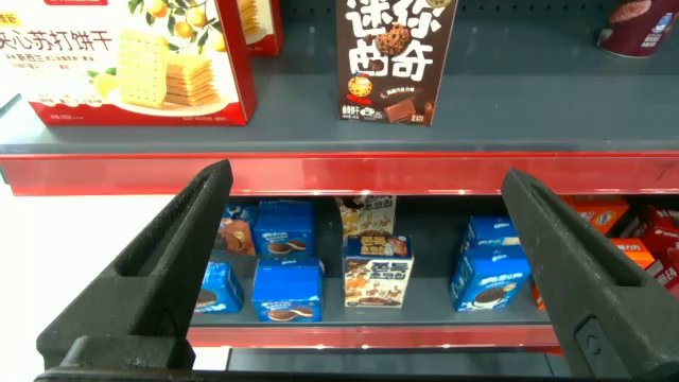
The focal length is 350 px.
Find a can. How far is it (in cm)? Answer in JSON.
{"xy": [642, 20], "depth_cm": 37.6}
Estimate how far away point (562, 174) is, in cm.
30.0
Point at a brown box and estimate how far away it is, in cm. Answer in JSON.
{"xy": [393, 31], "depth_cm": 25.9}
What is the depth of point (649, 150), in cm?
29.5
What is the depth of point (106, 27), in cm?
25.6
